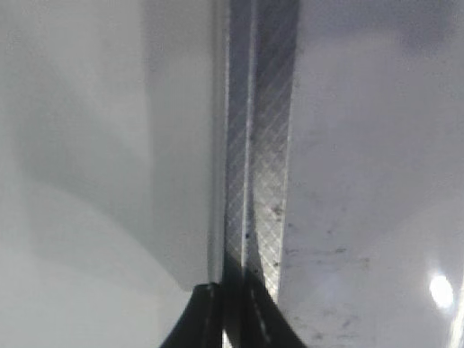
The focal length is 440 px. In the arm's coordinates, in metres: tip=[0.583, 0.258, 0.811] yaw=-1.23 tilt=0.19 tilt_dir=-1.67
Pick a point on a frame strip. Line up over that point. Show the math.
Frame strip: pixel (260, 135)
Spot straight below the gripper: (225, 300)
Offset right in the image: about 0.009 m
Offset up in the image: about 0.048 m
Image right, in the arm's axes = (cos(yaw), sin(yaw)) = (cos(-1.23), sin(-1.23)) = (0.334, -0.942)
Image up, in the arm's axes = (-sin(yaw), cos(yaw)) = (0.942, 0.334)
Move = offset right * image right + offset up * image up = 0.009 * (0.334, -0.942) + 0.048 * (0.942, 0.334) = (0.048, 0.008) m
New position = tip + move = (0.583, 0.258) + (0.048, 0.008) = (0.631, 0.266) m
Length of the move = sqrt(0.048^2 + 0.008^2) = 0.049 m
Lined up to begin with (within 0.02 m)? 0.049 >= 0.02, so no
